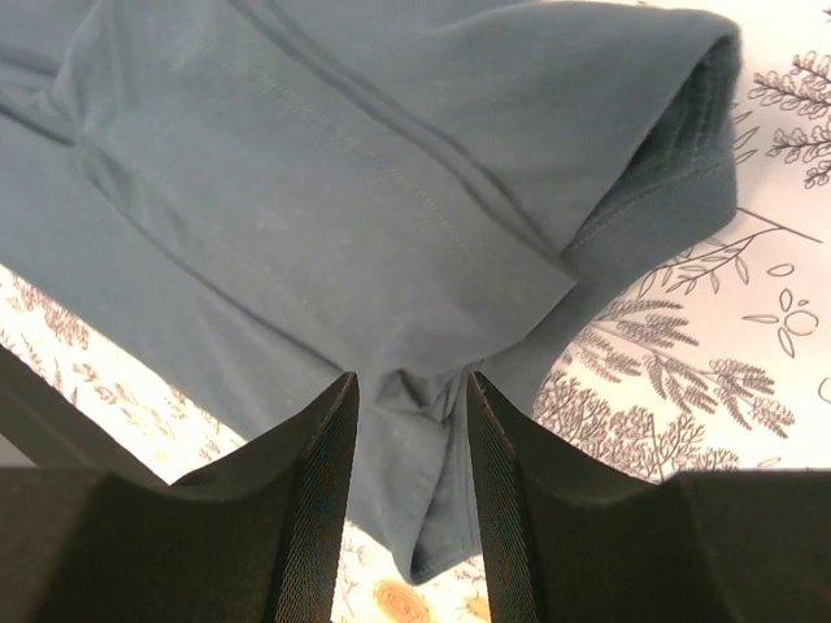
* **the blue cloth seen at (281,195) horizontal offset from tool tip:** left by 54 mm
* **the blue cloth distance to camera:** 209 mm
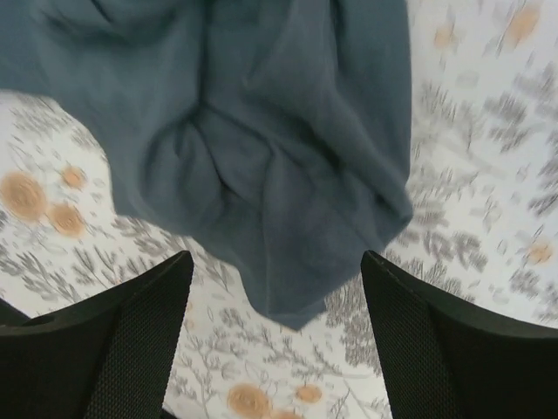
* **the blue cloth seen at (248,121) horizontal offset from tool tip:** left by 16 mm
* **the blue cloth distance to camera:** 191 mm
